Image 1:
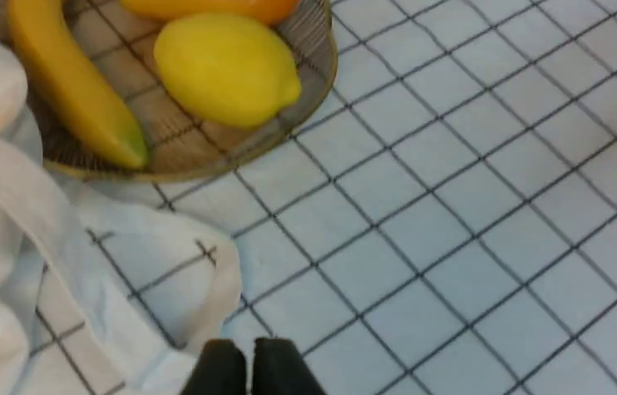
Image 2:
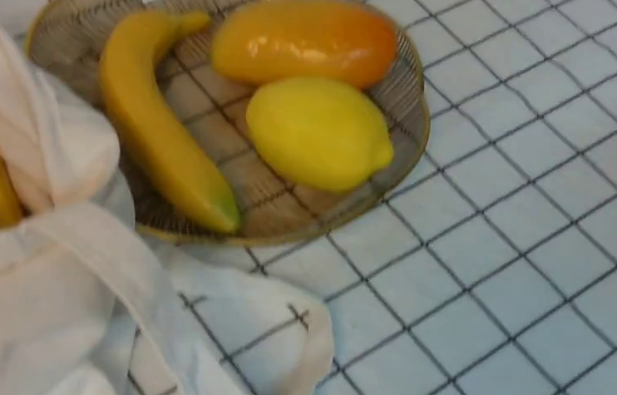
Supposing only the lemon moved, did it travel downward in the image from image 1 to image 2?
Yes
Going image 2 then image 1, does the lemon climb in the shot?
Yes
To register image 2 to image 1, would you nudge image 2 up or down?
Up
